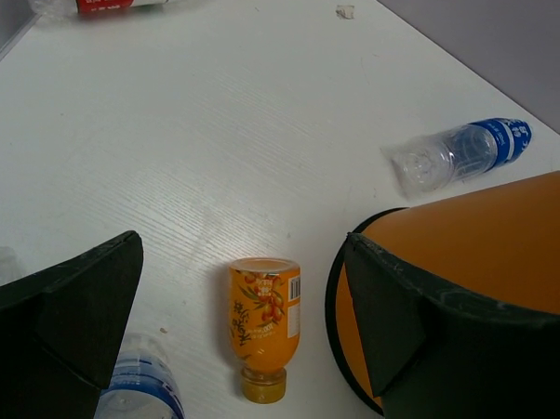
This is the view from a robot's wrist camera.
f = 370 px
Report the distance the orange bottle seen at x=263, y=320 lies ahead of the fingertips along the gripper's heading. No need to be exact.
27 mm
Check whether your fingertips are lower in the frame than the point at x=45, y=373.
no
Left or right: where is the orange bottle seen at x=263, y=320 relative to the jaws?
right
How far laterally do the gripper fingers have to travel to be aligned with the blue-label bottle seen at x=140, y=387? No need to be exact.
left 50 mm
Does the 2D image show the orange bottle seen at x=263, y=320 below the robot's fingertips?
yes
